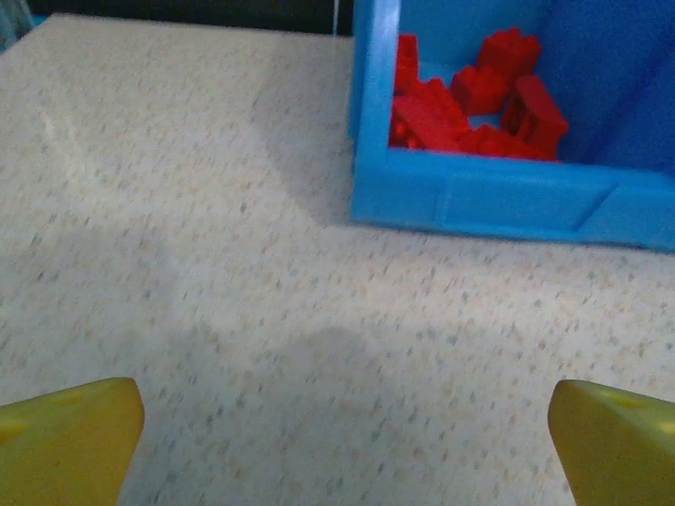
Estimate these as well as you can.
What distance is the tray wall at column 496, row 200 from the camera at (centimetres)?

18.2 cm

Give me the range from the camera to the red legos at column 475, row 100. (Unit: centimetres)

29.7 cm

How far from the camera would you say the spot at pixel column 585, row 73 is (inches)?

9.9 in

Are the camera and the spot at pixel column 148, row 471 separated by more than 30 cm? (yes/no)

no

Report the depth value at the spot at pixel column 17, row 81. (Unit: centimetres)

30.0 cm

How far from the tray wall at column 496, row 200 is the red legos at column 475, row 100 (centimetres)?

14.7 cm

